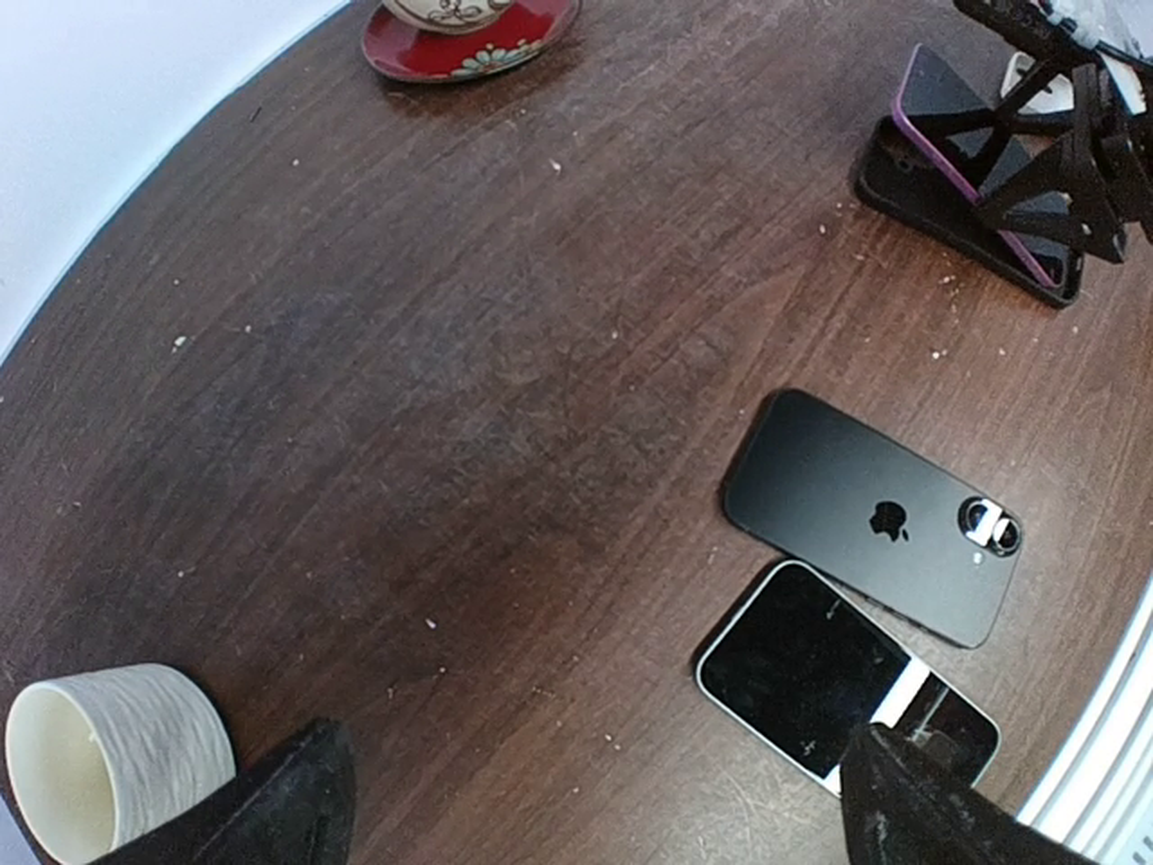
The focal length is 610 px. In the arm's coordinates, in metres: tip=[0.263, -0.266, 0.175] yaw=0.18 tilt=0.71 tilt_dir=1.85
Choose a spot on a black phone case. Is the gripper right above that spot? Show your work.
Black phone case: at (901, 195)
Going straight down, the gripper lands at: (629, 681)
Offset right in the picture ≈ 0.159 m
Offset up in the picture ≈ 0.249 m
Picture right, in the arm's axes = (cos(yaw), sin(yaw)) = (cos(0.18), sin(0.18)) = (0.984, 0.179)
Picture up, in the arm's axes = (-sin(yaw), cos(yaw)) = (-0.179, 0.984)
Move = offset right × picture right + offset up × picture up = 0.159 × (0.984, 0.179) + 0.249 × (-0.179, 0.984) = (0.112, 0.273) m
Goal = tip + move = (0.263, -0.266) + (0.112, 0.273) = (0.375, 0.007) m
Length of the move = √(0.112² + 0.273²) = 0.295 m
Lined up (within 0.02 m)? 0.295 ≥ 0.02, so no
